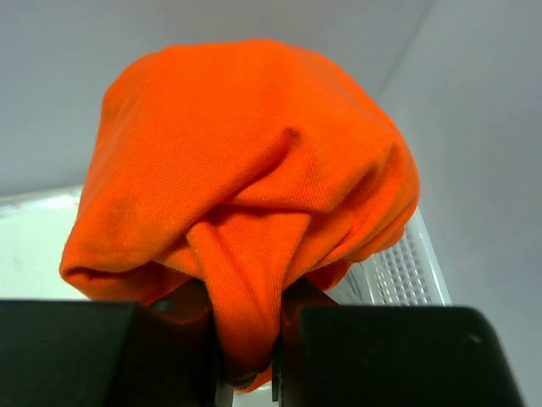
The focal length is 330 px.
Operator: Is the surface at (301, 65) nearer to the camera than the surface at (48, 50), or the other way round?
Robot: the surface at (301, 65)
Operator: Is the surface at (36, 265) nearer to the camera than the surface at (244, 334), or the other way round?
Robot: the surface at (244, 334)
Operator: Is the surface at (345, 62) nearer to the camera than the surface at (201, 89), or the other way round?
Robot: the surface at (201, 89)
